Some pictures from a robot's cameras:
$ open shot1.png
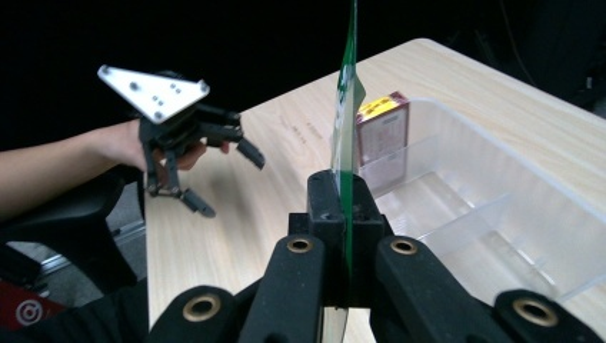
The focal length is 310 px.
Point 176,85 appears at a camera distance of 296 millimetres.
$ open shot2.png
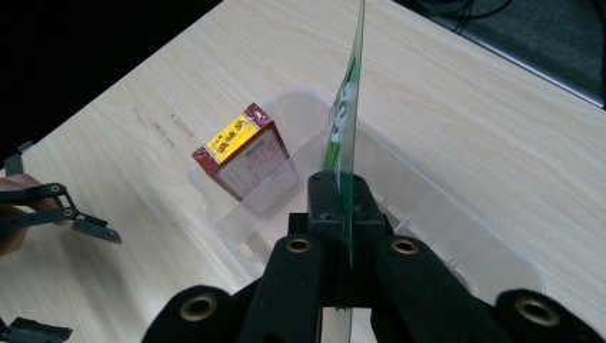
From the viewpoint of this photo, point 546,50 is 1142 millimetres away.
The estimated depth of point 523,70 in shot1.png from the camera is 1300 millimetres.
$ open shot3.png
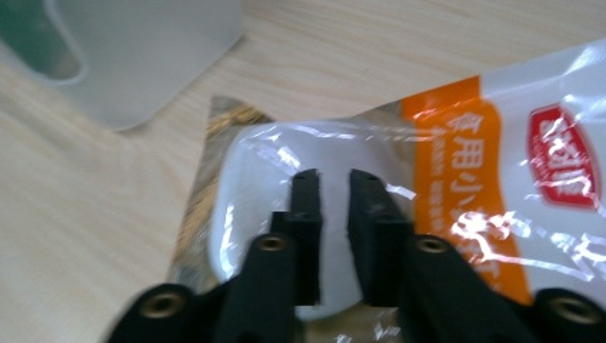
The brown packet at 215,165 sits 161 millimetres from the camera.
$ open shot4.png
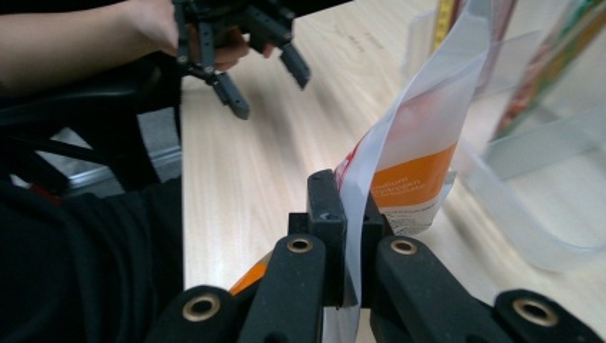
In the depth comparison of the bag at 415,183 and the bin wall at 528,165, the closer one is the bag.
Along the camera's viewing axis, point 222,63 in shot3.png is 231 millimetres out.
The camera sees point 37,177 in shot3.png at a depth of 188 millimetres.
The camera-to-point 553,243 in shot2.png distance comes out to 268 millimetres.
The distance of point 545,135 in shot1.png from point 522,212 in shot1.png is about 175 millimetres.
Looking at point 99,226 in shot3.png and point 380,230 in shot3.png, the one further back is point 99,226 in shot3.png.
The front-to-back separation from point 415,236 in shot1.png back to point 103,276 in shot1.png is 204 millimetres.
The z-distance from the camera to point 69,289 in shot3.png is 150 millimetres.
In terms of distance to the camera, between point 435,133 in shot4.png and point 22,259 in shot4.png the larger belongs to point 22,259 in shot4.png.
